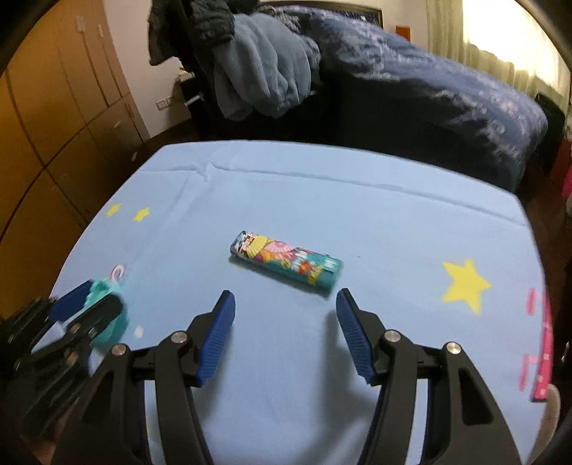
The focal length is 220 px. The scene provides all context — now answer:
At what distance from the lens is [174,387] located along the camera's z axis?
0.161 feet

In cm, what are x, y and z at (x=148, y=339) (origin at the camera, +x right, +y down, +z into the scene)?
(-10.3, 7.6, 12.7)

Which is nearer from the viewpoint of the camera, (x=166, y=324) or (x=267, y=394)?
(x=267, y=394)

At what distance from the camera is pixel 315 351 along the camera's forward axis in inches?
4.55

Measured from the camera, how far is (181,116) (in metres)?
1.623

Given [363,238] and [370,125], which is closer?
[363,238]

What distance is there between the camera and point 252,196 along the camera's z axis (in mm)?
204

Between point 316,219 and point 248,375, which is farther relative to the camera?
point 316,219

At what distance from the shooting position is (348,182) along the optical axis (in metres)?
0.201

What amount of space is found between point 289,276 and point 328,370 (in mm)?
66

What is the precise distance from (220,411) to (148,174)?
0.320m

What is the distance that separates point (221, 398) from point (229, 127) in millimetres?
674

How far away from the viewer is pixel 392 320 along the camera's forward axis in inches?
4.69

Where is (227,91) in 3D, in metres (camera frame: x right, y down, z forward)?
(-0.163, -0.401, 0.489)

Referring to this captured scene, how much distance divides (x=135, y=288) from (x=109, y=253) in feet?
0.256

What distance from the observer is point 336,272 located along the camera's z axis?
0.134 metres

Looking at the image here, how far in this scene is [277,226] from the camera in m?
0.178

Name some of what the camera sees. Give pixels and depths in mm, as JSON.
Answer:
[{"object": "tray", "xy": [103, 289], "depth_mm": 129}, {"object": "light blue tablecloth", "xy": [357, 201], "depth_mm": 185}, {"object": "colourful snack wrapper", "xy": [286, 262], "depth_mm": 143}]
